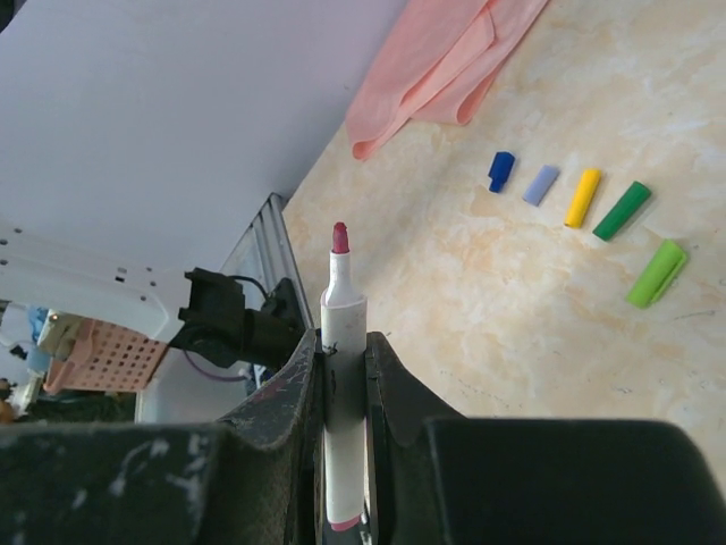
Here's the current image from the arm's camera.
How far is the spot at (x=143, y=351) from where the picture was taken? About 900 mm from the camera.
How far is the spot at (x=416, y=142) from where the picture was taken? About 492 mm from the camera.
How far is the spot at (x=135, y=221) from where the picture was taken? About 728 mm from the camera.
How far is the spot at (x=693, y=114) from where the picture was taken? About 276 mm from the camera.
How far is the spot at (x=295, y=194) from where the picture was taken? About 699 mm from the camera.
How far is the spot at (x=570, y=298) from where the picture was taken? About 301 mm from the camera.
